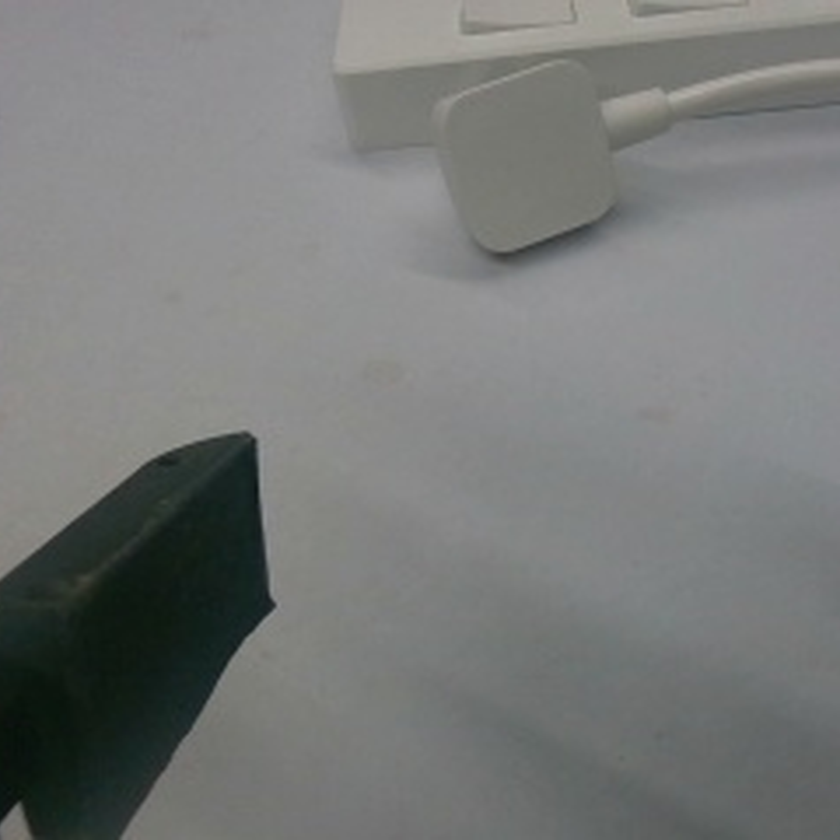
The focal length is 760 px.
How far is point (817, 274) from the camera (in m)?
0.17
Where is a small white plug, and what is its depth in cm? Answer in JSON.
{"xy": [523, 138], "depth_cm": 16.7}
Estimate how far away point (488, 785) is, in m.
0.12
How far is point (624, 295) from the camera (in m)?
0.17
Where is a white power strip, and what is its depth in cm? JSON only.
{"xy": [421, 47], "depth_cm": 19.7}
